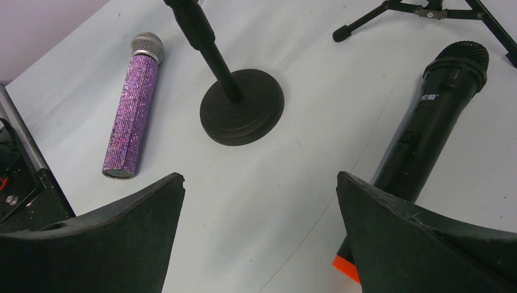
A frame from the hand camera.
Q1. Check whether the tripod at x=435, y=14 lies right of the TCP.
A1. yes

Q2. How much further along its pointing direction must the tool tip go to reach the level of the black microphone at x=455, y=75?
A2. Approx. 11.4 cm.

Q3. From the tips of the fingers, how far is it to the round-based stand at x=238, y=122?
A3. I'd put it at 17.0 cm.

Q4. what sideways move puts the gripper in line with the black microphone at x=455, y=75?
A4. Roughly 17.3 cm to the right.

Q5. Along the approach direction, how far is the tripod at x=435, y=14 past the fingertips?
A5. Looks like 22.9 cm.

